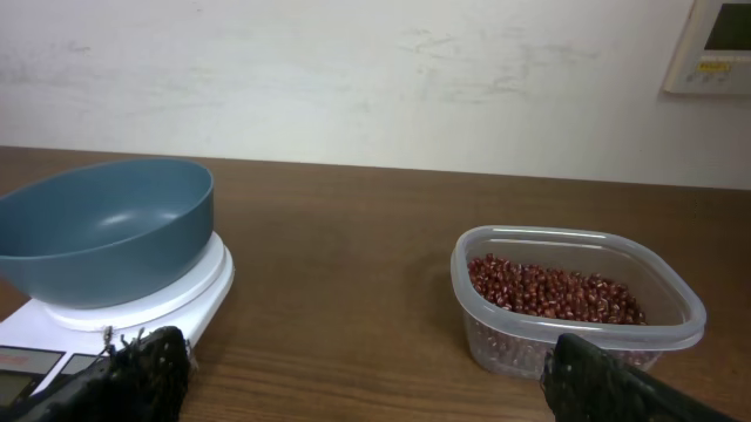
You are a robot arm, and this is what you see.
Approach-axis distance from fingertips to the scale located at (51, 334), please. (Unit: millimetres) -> I'd say 147 millimetres.
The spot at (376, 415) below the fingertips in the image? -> Yes.
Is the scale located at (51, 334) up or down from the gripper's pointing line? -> Shift down.
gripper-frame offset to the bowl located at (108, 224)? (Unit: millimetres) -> It's 260 millimetres to the left, 95 millimetres down and 257 millimetres forward in the gripper's frame.
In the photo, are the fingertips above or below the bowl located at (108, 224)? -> In the photo, the fingertips are below the bowl located at (108, 224).
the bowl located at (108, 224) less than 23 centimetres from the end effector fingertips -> no
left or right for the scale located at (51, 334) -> Going by the photo, left.
